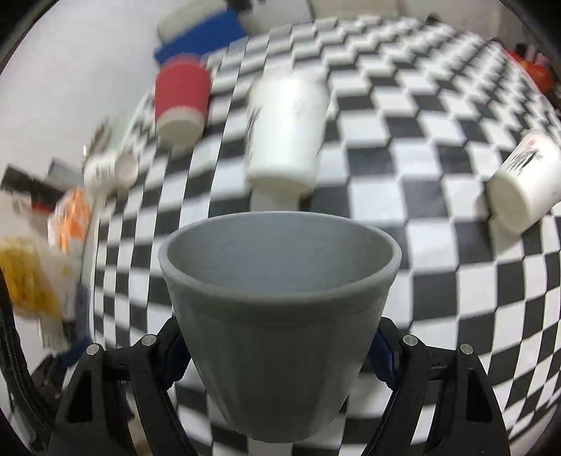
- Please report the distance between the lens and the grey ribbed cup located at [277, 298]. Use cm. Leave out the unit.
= 4.4
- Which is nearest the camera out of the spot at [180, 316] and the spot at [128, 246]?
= spot at [180, 316]
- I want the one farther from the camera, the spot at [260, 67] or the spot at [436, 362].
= spot at [260, 67]
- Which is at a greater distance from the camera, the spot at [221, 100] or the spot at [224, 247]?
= spot at [221, 100]
